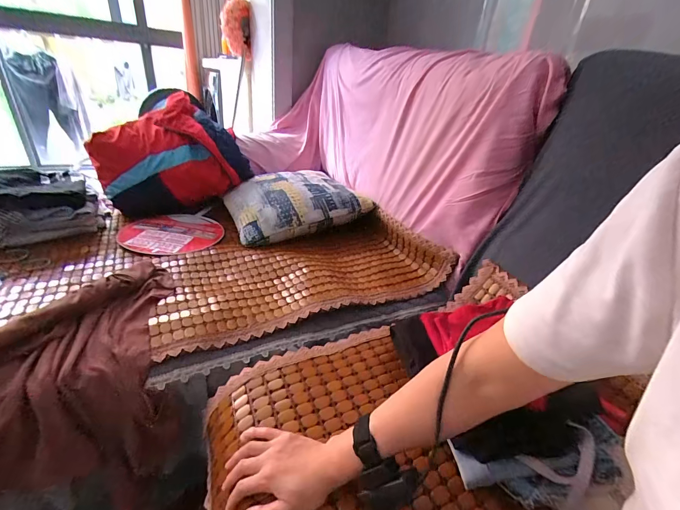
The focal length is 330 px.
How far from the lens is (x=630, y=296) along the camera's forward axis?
7.61 inches

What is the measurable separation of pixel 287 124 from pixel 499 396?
1.286m

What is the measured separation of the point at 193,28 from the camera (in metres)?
2.267

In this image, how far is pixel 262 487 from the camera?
390 mm

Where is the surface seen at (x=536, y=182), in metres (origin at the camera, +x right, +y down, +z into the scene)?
(0.401, -0.147, 0.667)

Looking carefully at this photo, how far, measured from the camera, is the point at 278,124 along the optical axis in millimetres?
1354

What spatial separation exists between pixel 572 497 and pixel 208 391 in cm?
55.5

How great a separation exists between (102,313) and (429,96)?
84.7 cm

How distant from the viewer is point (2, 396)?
44.5cm

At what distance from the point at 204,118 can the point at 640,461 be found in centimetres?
121.7

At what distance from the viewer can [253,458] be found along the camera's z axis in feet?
1.364

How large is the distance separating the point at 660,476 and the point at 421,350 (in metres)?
0.416

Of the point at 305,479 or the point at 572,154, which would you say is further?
the point at 572,154

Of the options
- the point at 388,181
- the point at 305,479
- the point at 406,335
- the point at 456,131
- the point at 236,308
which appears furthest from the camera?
the point at 388,181

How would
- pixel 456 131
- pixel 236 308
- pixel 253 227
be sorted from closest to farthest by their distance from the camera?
1. pixel 236 308
2. pixel 456 131
3. pixel 253 227

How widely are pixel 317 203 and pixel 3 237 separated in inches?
29.59

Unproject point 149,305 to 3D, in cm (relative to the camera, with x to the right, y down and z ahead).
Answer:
(-37.6, 9.9, 64.5)

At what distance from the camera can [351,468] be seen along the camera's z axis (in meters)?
0.380

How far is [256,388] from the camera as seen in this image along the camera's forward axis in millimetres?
517

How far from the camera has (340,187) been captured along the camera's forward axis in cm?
107.4

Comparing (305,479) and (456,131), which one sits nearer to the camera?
(305,479)

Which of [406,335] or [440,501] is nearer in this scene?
[440,501]

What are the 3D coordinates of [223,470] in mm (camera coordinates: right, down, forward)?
(-160, 294, 446)
